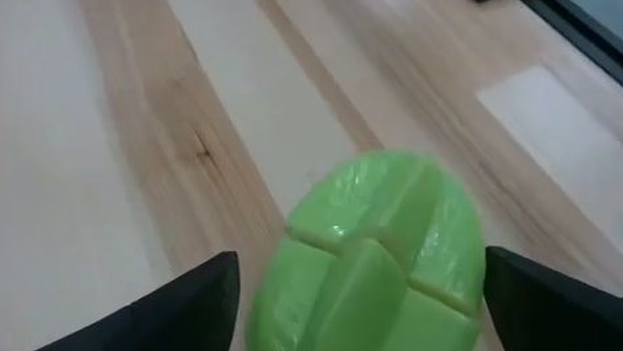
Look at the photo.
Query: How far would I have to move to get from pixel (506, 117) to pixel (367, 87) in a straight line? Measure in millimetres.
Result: Roughly 53 mm.
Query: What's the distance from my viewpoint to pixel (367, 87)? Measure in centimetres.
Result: 17.0 cm from the camera.
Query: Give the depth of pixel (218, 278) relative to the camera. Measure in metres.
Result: About 0.088 m from the camera.
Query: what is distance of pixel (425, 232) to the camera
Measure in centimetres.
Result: Roughly 10.1 cm.
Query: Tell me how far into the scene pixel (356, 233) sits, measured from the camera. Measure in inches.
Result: About 3.9 in.
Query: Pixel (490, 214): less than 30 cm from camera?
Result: yes
